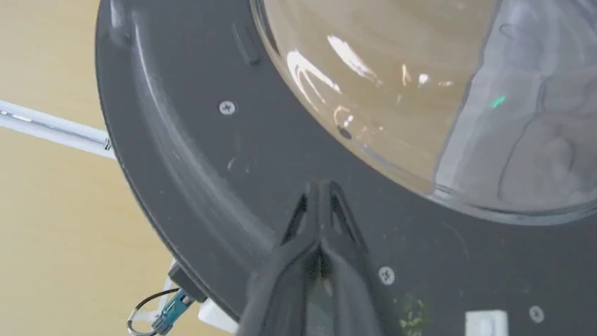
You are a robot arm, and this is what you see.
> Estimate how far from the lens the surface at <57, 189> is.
Looks like 36.6 inches.
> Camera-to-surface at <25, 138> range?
It's roughly 36.3 inches from the lens.
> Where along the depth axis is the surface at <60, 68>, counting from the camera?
Somewhere near 36.9 inches.
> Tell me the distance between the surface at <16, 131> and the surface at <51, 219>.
9.8 inches
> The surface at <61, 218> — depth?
It's about 36.7 inches away.
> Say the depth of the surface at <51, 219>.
36.6 inches or so.
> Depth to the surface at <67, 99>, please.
37.0 inches.
